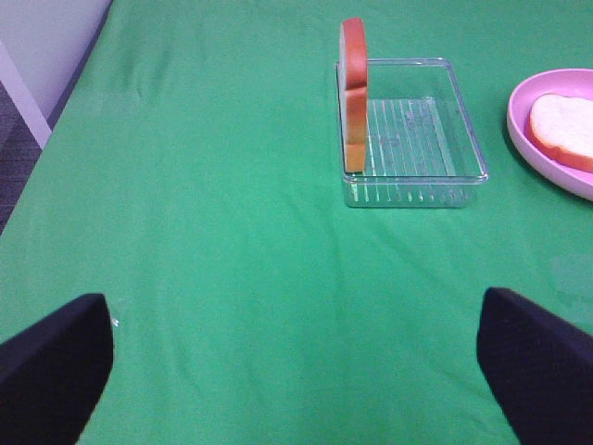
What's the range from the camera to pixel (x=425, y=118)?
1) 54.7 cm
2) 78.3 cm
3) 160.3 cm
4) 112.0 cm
1)
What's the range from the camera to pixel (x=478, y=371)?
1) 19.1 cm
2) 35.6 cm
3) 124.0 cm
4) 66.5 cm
2)
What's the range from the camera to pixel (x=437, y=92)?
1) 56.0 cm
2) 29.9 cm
1)
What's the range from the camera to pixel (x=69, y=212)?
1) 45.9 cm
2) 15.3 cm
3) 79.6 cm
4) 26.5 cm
1)
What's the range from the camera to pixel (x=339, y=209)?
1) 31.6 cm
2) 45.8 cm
2)
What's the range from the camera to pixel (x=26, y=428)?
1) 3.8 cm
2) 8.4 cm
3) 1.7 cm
2)
